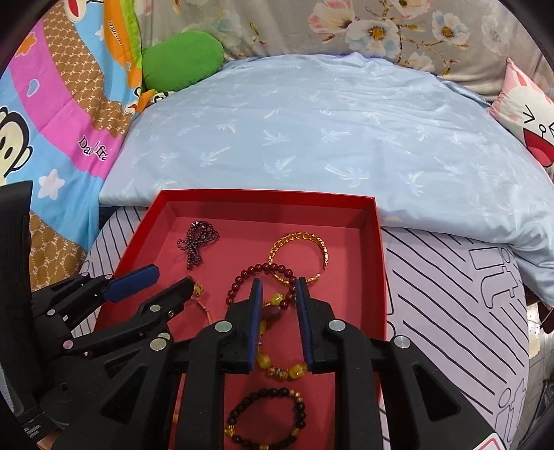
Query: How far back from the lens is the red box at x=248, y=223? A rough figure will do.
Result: Around 0.24 m.
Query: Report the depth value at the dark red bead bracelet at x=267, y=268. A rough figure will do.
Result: The camera is 0.19 m from the dark red bead bracelet at x=267, y=268.
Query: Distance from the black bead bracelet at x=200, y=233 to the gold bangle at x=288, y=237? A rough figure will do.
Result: I'd say 0.10 m.
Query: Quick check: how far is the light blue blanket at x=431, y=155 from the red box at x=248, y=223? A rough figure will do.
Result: approx 0.28 m
